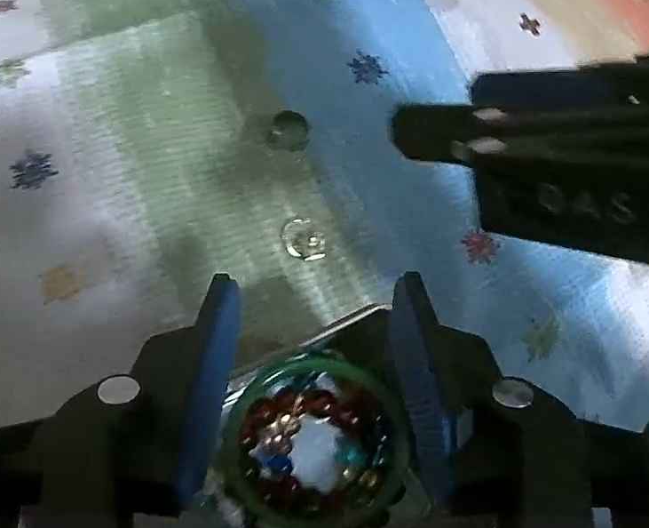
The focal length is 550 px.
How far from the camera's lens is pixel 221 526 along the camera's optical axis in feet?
0.668

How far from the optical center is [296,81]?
0.282 metres

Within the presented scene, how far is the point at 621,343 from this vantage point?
10.60 inches

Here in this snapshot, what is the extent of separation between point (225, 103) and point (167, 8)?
0.072 metres

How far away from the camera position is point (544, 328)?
0.263 meters

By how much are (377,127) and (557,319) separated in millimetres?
140

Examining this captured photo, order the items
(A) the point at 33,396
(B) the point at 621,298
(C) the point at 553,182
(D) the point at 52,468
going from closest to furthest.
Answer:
(D) the point at 52,468 < (C) the point at 553,182 < (A) the point at 33,396 < (B) the point at 621,298

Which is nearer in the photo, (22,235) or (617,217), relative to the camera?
(617,217)

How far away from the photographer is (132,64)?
259 millimetres

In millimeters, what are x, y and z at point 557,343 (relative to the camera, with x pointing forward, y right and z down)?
(261, 118, 44)

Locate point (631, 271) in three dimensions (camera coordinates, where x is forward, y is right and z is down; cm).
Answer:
(28.6, 18.0, 1.2)

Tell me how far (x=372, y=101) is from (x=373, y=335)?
14.7 cm

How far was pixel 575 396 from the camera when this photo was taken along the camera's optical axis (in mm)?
254

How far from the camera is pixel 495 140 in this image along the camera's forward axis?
122 mm

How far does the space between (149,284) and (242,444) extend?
0.079m

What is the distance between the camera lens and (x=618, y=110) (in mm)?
108

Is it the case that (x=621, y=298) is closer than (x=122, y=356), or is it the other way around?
(x=122, y=356)

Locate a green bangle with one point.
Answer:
(318, 438)
